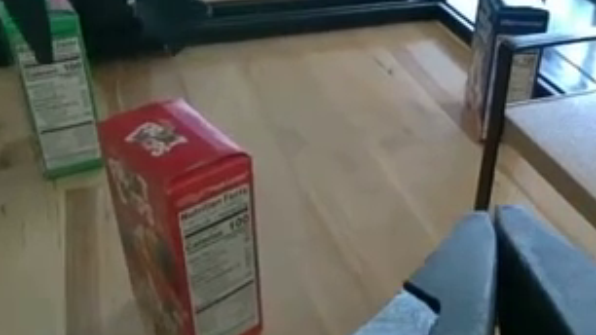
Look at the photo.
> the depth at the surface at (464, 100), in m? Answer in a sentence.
From the lens, the surface at (464, 100) is about 0.588 m away.
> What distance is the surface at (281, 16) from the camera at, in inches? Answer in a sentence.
In this image, the depth of the surface at (281, 16) is roughly 28.9 in.
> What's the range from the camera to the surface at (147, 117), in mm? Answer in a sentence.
The surface at (147, 117) is at a depth of 332 mm.
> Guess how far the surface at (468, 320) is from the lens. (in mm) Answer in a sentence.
Relative to the camera, the surface at (468, 320) sits at a depth of 64 mm.
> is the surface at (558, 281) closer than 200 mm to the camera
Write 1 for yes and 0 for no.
1
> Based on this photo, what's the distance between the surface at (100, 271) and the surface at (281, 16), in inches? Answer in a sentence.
The distance from the surface at (100, 271) to the surface at (281, 16) is 15.8 in.
